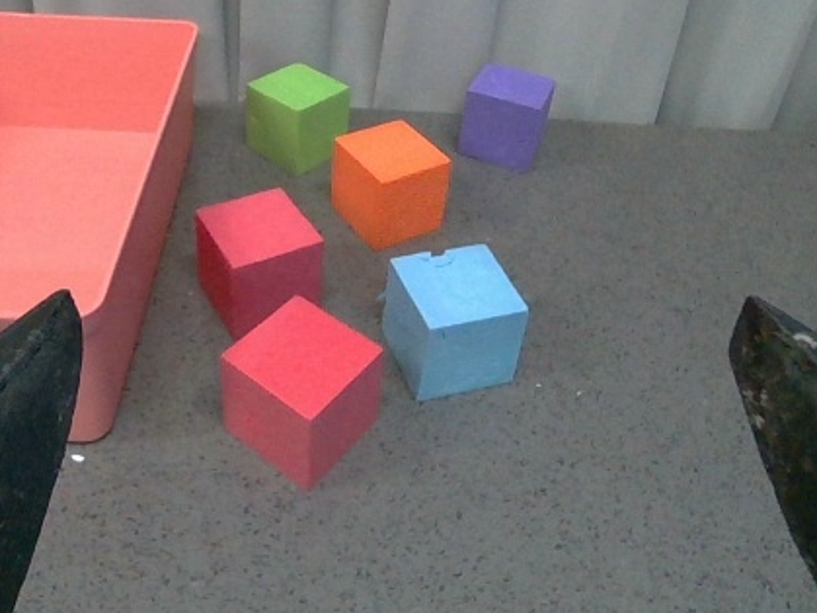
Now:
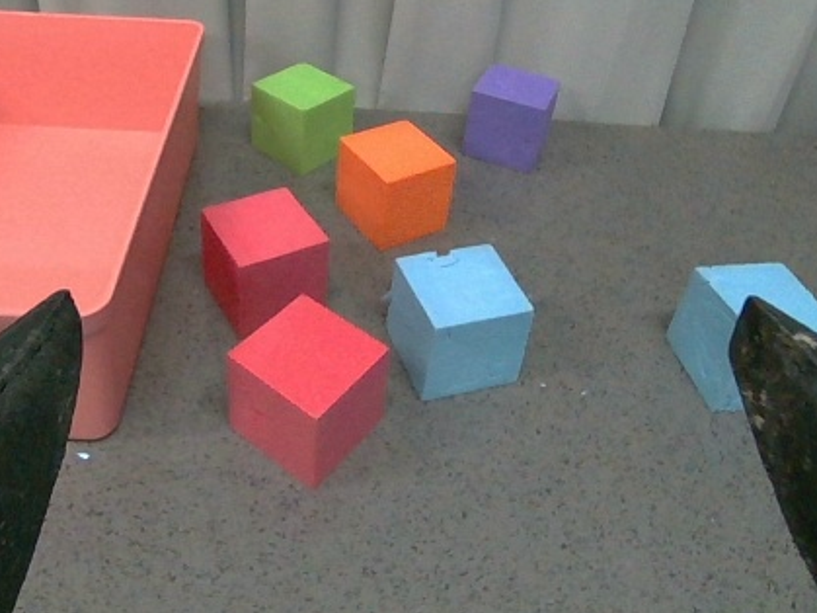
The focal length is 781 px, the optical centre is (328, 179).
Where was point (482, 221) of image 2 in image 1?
[477, 221]
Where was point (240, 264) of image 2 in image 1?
[234, 265]
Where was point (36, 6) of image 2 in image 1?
[30, 8]
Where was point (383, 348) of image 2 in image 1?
[377, 349]
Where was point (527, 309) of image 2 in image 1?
[522, 309]
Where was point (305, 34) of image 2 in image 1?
[299, 33]
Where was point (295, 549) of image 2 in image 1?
[289, 551]
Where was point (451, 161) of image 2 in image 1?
[446, 160]
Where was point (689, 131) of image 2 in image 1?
[685, 129]
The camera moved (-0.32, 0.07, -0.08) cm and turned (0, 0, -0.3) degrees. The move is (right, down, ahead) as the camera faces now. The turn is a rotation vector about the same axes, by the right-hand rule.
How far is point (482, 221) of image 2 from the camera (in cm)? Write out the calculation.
Match in image 1: (477, 221)
Lens distortion: small
Without the rotation = (477, 221) rotated by (0, 0, 0.3) degrees = (477, 222)
Parallax in x = 477 - 482 = -5 px, too small to triangulate
Depth by eye: about 59.2 cm
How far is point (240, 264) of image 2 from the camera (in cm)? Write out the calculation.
Match in image 1: (234, 265)
Lens distortion: small
Without the rotation = (234, 265) rotated by (0, 0, 0.3) degrees = (234, 265)
Parallax in x = 234 - 240 = -6 px, too small to triangulate
Depth by eye: about 44.6 cm
